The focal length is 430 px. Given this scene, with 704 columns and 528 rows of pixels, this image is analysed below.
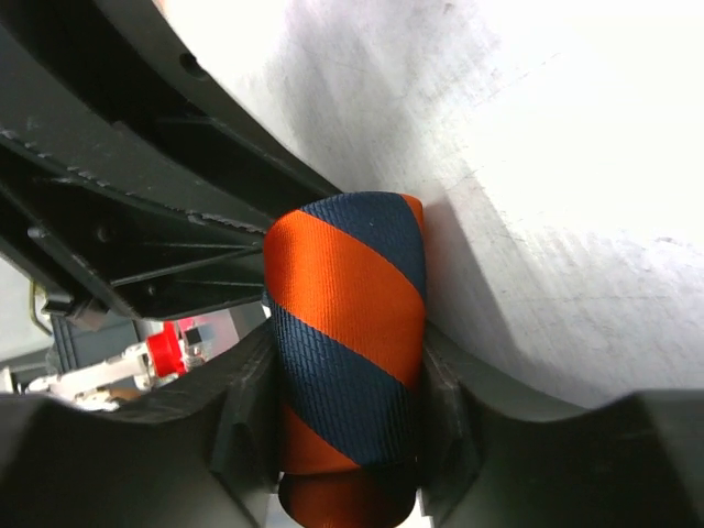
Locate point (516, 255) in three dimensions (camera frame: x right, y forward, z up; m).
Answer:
(0.041, 0.105, 0.002)

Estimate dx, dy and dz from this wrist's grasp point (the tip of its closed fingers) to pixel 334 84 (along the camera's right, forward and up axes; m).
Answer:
(-0.003, 0.010, 0.085)

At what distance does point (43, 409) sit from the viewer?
3.6 centimetres

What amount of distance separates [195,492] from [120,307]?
104 millimetres

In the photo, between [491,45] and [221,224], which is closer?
[491,45]

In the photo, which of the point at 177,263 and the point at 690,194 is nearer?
the point at 690,194

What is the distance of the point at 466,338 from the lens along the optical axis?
5.12 inches

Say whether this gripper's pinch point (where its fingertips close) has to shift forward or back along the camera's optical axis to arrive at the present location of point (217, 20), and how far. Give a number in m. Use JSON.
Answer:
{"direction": "forward", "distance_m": 0.111}

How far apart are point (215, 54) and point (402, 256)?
24.2cm

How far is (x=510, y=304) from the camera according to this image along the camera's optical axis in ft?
0.364

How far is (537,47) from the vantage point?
0.285 feet

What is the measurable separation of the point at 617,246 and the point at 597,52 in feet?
0.118

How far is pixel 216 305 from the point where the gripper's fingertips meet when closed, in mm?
44

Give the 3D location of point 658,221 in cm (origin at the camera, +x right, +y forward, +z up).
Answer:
(5.4, 7.5, 0.7)

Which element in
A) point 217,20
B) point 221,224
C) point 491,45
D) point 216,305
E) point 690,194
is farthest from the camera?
point 217,20

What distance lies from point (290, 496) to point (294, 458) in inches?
0.43

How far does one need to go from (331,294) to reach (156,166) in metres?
0.057

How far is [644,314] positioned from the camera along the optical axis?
0.082m

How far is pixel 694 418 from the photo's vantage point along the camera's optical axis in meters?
0.031

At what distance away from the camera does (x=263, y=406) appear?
103 mm

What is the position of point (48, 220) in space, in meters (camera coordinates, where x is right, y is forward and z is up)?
(-0.080, 0.114, 0.011)

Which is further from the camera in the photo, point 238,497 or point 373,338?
point 373,338

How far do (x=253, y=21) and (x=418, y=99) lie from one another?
0.437 feet

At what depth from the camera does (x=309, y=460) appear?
0.102 meters

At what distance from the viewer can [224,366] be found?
0.093m

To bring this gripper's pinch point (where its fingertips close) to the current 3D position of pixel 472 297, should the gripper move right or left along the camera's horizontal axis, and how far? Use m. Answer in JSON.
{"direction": "right", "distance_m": 0.038}

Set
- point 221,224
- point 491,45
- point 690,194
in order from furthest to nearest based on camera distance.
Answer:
point 221,224, point 491,45, point 690,194
